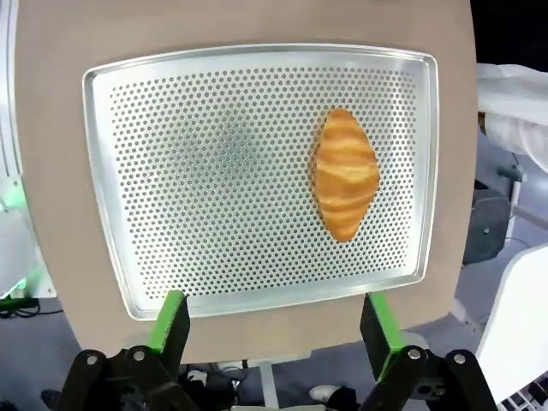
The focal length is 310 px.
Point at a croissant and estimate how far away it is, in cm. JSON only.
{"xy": [344, 174], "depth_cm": 30.2}
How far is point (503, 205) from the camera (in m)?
0.99
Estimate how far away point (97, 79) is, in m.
0.28
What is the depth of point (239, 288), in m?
0.38
